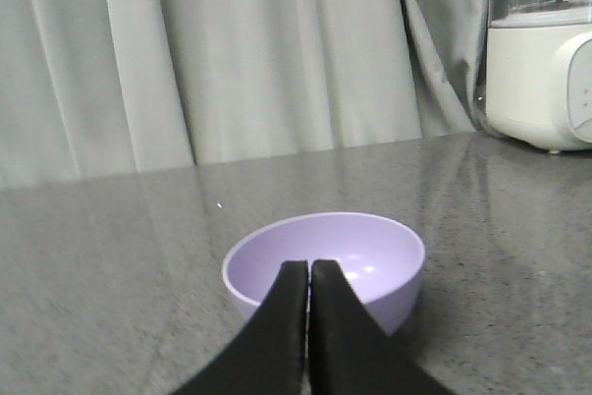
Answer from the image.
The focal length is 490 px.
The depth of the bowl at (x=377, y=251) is 0.37 m.
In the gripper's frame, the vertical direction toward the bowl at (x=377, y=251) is down.
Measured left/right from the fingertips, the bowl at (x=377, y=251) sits 0.05 m to the right.
